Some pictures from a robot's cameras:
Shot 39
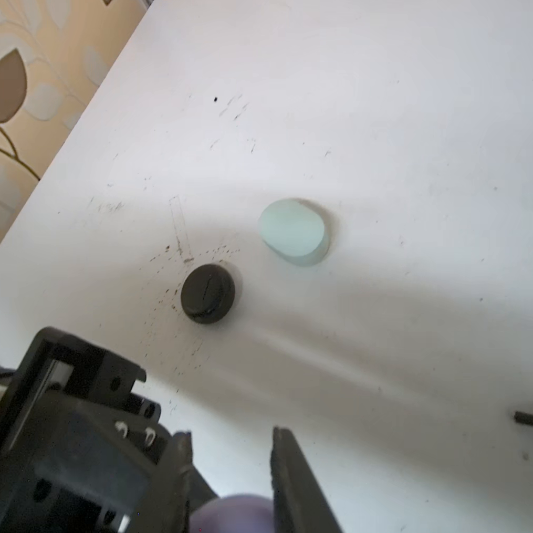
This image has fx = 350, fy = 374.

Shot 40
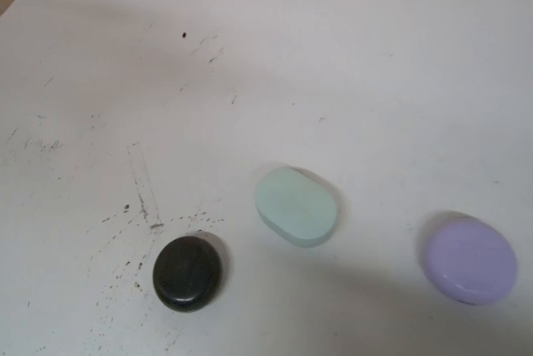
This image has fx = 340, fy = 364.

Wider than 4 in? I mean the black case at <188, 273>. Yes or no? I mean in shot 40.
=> no
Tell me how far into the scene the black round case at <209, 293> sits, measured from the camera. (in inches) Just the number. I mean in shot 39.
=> 11.5
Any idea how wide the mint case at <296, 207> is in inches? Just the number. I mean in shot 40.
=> 2.4
